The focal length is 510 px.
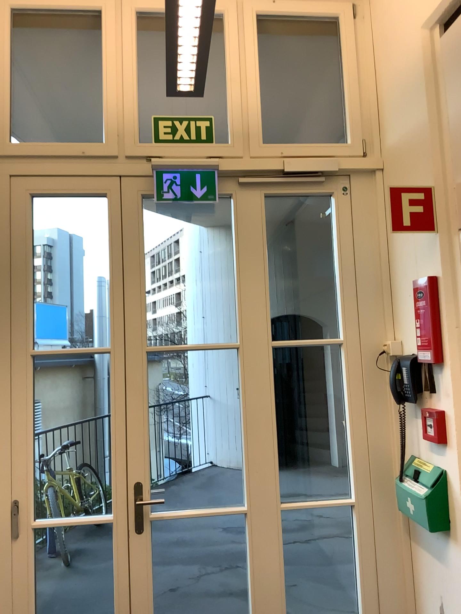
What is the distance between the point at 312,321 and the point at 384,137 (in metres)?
2.04

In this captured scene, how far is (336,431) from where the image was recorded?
13.9ft

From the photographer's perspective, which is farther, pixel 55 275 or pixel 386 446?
pixel 55 275

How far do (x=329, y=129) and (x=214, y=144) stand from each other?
1.60m

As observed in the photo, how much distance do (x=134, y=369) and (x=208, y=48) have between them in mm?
1652

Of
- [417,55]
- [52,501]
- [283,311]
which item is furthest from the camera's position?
[283,311]

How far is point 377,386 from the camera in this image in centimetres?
255

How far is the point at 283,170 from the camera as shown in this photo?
2594mm

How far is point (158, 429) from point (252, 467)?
98.6 inches

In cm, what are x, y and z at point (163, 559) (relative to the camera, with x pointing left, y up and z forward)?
(54, -210, 416)

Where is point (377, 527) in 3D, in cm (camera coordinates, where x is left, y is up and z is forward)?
(-71, -110, 248)

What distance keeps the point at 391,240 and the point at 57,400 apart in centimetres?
287

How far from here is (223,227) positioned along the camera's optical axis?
2.72 meters

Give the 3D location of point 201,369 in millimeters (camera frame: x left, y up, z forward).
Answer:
(265, -660, 4895)

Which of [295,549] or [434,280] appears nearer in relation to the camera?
[434,280]

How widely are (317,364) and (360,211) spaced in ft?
6.39

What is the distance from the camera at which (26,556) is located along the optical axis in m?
2.31

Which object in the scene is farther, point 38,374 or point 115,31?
point 38,374

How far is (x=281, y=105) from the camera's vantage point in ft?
12.6

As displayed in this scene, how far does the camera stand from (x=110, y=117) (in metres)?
2.60

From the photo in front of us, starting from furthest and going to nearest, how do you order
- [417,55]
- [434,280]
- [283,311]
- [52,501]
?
[283,311] > [52,501] > [417,55] > [434,280]

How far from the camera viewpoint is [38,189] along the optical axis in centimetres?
248

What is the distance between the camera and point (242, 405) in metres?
2.50
